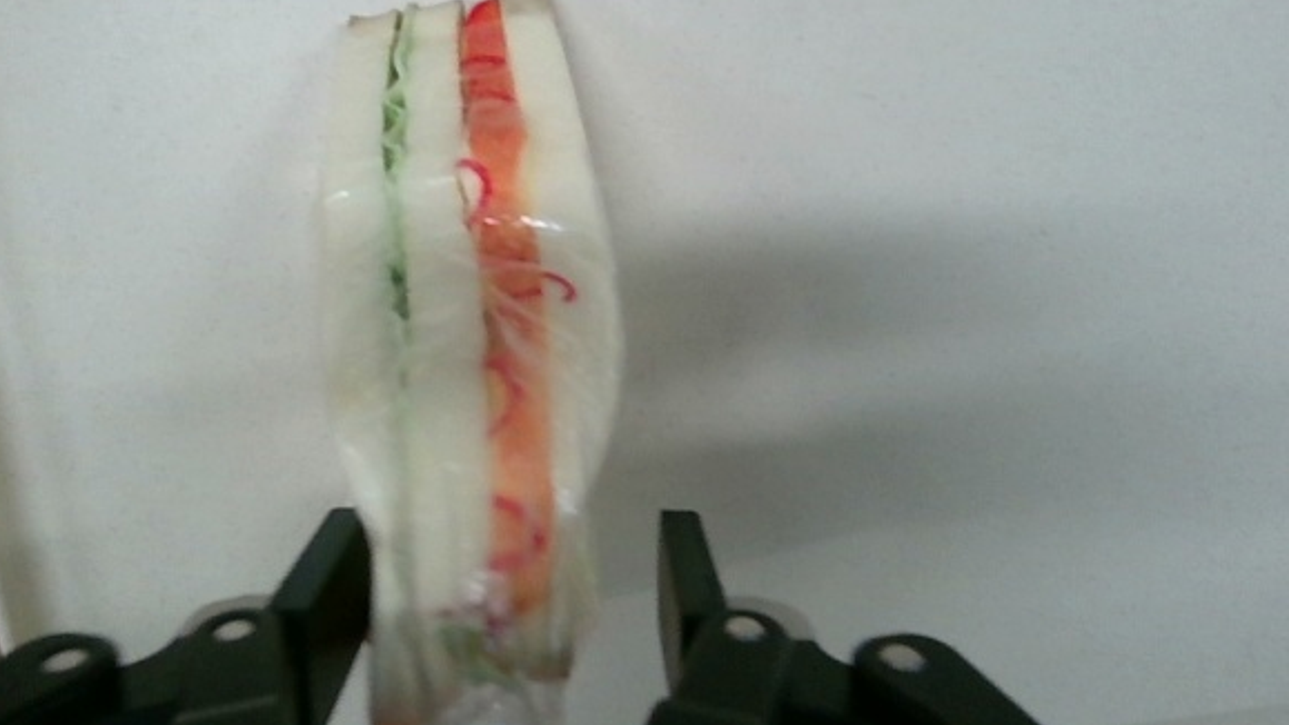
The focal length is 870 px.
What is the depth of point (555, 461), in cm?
12.8
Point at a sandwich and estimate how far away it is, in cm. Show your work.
Location: (466, 372)
Opposite edges: (331, 397), (617, 381)
Apparent span = sqrt((617 - 331)^2 + (397 - 381)^2) = 286 px
Real span: about 4.4 cm
Distance = focal length * real span / apparent span = 870 * 4.4 / 286 = 13.4 cm
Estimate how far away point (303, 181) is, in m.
0.206
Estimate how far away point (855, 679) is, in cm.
10.6
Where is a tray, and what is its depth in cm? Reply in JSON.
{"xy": [933, 125], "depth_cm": 21.1}
